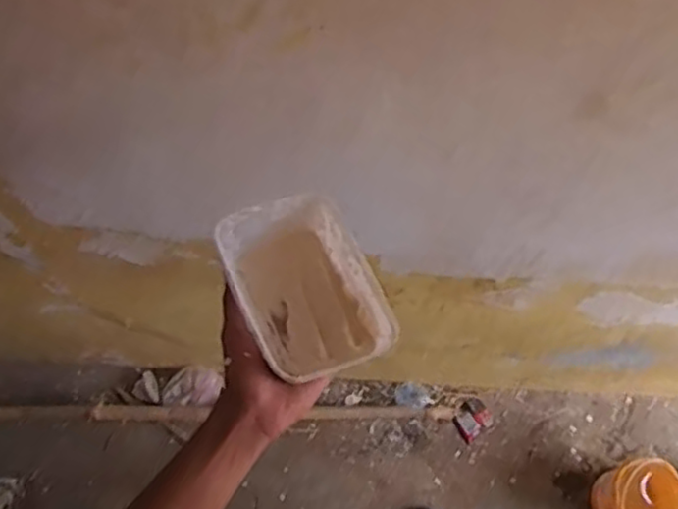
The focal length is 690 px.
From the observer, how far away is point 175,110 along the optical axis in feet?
2.295

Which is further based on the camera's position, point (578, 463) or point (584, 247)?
point (578, 463)

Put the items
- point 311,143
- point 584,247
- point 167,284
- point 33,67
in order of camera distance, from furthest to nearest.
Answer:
1. point 167,284
2. point 584,247
3. point 311,143
4. point 33,67

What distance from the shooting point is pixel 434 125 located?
69.4 cm

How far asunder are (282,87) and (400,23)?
143mm

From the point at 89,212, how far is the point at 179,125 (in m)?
0.247

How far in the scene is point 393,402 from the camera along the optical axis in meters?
1.639

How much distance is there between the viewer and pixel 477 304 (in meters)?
1.157

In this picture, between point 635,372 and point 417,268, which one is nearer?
point 417,268

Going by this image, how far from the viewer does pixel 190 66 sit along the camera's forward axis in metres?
0.626

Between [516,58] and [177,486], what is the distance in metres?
0.455

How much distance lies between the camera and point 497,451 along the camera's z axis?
161.8 centimetres

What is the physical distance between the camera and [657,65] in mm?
602

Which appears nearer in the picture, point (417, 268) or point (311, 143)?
point (311, 143)

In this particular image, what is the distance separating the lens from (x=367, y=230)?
90.7 centimetres

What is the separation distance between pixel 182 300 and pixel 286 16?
32.92 inches

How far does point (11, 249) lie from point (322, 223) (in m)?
0.597

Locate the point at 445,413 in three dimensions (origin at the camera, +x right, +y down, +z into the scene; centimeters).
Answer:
(25.4, 37.7, 163.8)

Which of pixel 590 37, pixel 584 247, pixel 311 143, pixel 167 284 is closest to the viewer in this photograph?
pixel 590 37

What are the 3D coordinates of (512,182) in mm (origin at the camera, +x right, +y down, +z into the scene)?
(200, -83, 793)

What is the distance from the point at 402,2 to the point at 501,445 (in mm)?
1302

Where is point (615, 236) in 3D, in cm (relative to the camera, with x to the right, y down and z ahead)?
(36.7, -2.4, 91.6)

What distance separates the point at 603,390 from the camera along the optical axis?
5.427ft
